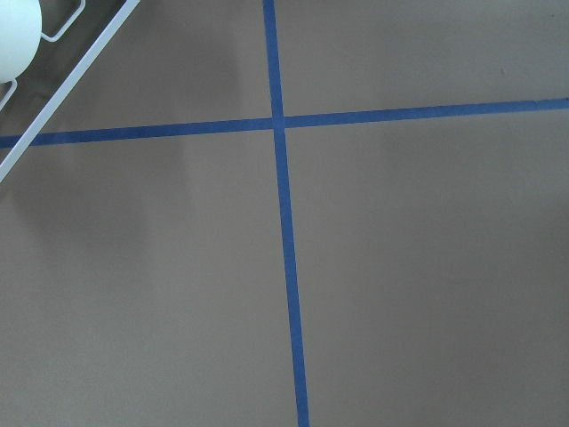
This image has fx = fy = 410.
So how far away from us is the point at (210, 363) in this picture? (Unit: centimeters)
~35.6 centimeters.
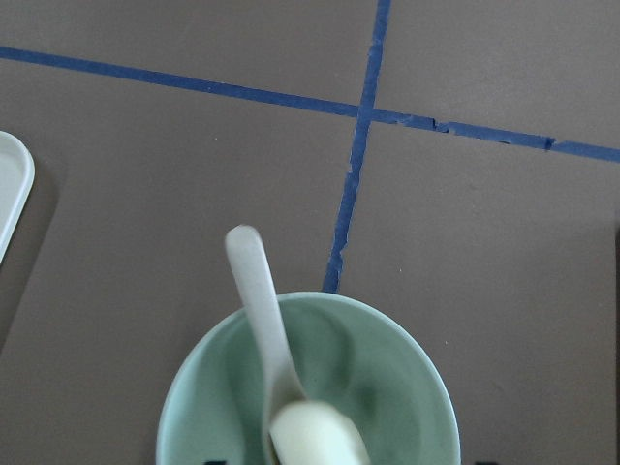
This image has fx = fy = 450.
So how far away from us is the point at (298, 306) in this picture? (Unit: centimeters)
~22.9 centimeters.
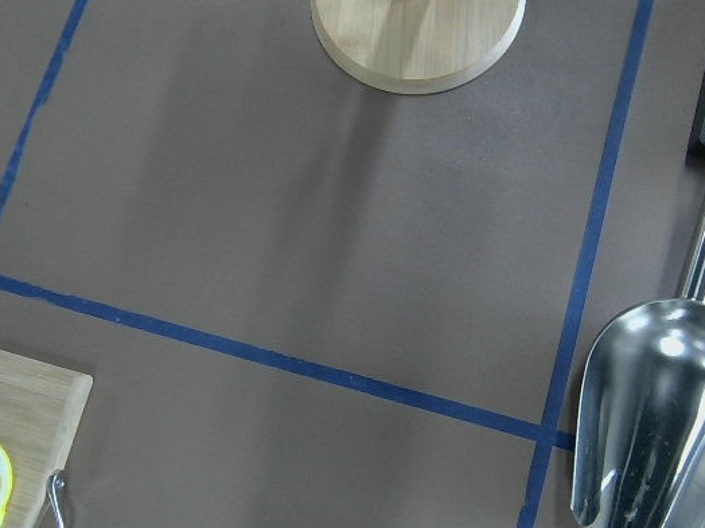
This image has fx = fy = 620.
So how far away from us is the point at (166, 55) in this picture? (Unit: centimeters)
~45.9 centimeters.
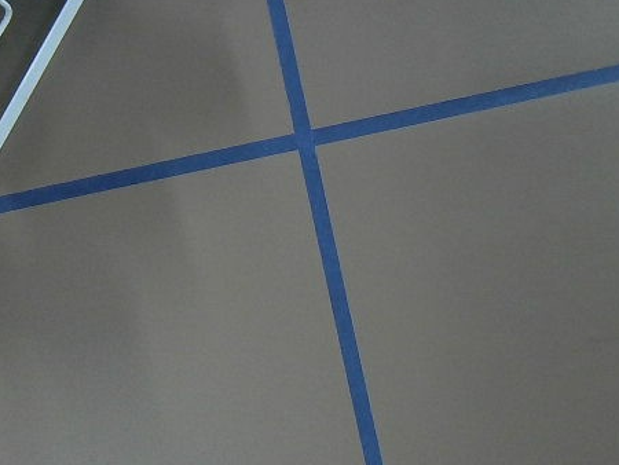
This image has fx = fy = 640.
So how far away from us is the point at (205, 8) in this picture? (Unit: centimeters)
~38.6 centimeters.
